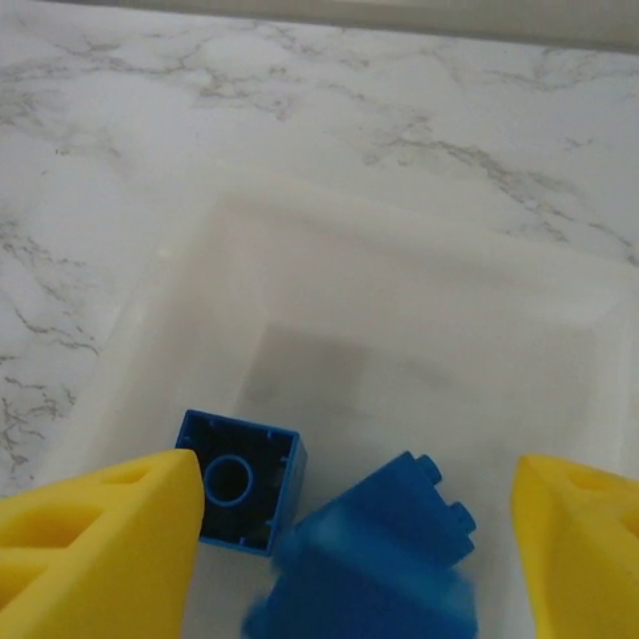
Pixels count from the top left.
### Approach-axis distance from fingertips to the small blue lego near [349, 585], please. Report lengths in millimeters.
Around 5 mm.

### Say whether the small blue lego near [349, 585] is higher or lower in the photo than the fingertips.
Lower.

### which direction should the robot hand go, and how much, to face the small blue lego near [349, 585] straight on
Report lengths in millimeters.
Left: 2 mm, down: 40 mm.

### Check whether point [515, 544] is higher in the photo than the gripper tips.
No.

